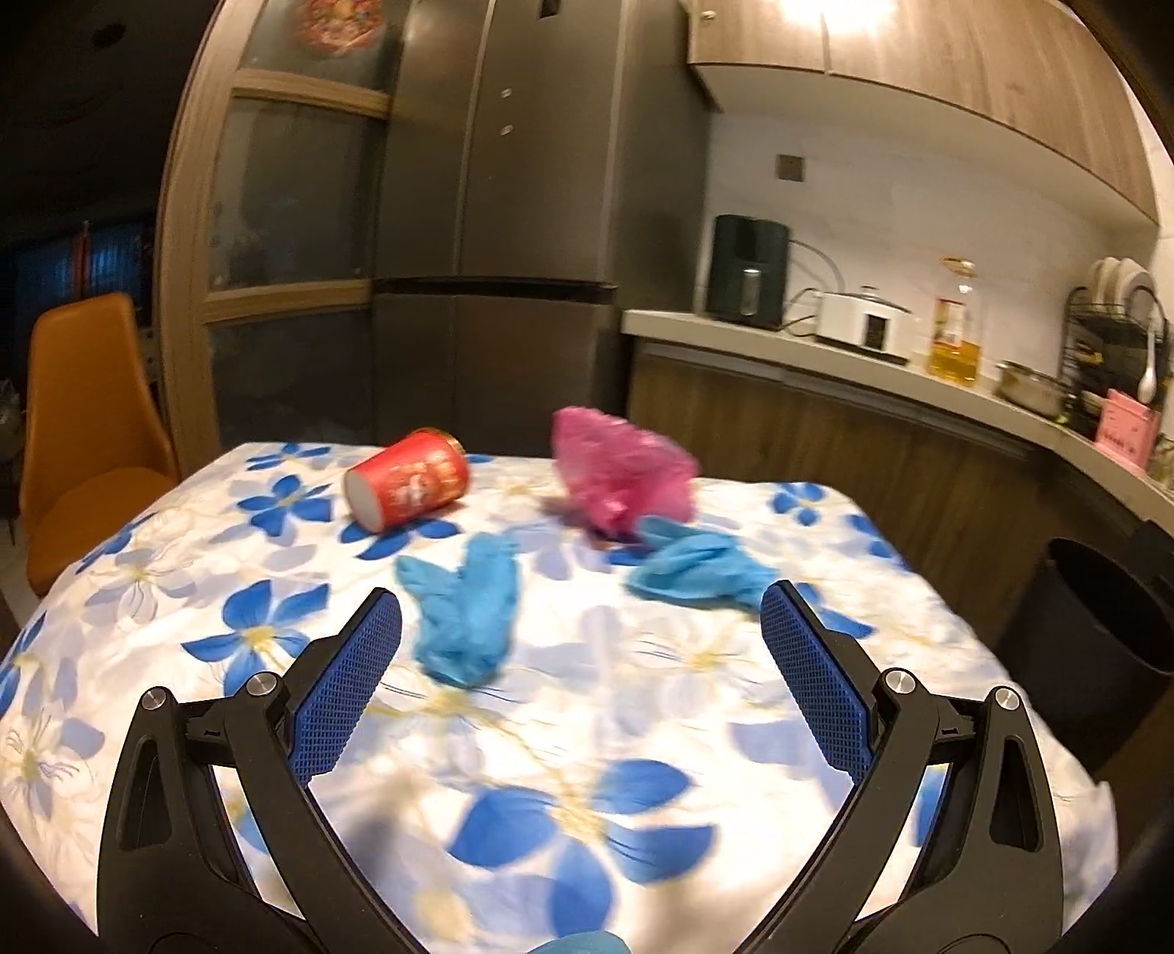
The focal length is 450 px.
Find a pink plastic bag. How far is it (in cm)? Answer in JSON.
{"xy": [621, 472], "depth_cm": 32.9}
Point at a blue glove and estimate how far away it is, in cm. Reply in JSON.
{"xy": [695, 568], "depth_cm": 27.2}
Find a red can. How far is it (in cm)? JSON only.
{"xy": [413, 478], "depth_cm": 31.5}
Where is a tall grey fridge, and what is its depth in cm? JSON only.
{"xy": [548, 130], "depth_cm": 71.1}
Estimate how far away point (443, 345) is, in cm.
100.1
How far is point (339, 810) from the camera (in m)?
0.117
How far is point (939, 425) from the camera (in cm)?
66.1
